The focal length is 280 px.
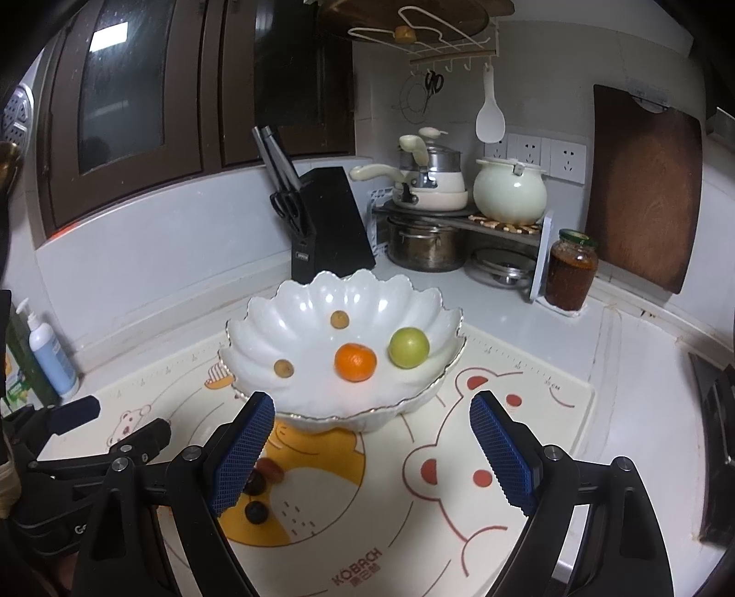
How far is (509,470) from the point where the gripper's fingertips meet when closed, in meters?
0.072

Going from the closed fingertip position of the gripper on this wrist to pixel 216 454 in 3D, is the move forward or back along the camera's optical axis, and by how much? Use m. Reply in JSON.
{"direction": "back", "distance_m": 0.057}

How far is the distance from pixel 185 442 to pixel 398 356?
0.883 feet

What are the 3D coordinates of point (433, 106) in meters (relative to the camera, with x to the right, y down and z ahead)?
(0.150, -0.504, 0.535)

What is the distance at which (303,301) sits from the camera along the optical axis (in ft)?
1.378

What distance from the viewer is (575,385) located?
0.972 feet

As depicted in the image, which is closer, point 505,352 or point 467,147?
point 505,352

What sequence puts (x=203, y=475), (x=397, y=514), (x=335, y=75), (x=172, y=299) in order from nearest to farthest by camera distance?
(x=203, y=475)
(x=397, y=514)
(x=172, y=299)
(x=335, y=75)

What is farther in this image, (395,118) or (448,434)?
(395,118)

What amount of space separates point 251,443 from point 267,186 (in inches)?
20.78

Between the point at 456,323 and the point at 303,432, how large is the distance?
0.210 metres

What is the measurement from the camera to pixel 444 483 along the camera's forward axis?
21.6 cm

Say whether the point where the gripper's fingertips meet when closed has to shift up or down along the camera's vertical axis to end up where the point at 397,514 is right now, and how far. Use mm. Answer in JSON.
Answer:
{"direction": "down", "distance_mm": 128}

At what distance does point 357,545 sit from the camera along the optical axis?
0.555 feet

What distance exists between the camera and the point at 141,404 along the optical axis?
0.280 metres

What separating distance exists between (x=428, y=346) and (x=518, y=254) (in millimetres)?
427

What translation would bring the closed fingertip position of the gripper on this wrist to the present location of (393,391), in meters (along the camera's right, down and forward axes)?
(0.023, 0.047, 0.175)

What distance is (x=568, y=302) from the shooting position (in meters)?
0.443

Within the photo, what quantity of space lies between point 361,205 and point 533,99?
49.4cm

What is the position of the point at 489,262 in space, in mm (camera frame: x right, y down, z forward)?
(233, -106, 519)

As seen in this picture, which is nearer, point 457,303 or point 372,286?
point 372,286

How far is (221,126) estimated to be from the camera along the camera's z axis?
42.0 cm

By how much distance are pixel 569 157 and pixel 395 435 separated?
25.00 inches

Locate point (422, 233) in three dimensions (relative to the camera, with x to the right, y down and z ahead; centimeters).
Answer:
(10.6, -17.2, 56.5)

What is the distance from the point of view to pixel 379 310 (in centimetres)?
42.4

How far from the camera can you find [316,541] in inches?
6.72

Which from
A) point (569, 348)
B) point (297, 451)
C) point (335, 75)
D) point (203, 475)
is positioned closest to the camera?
point (203, 475)
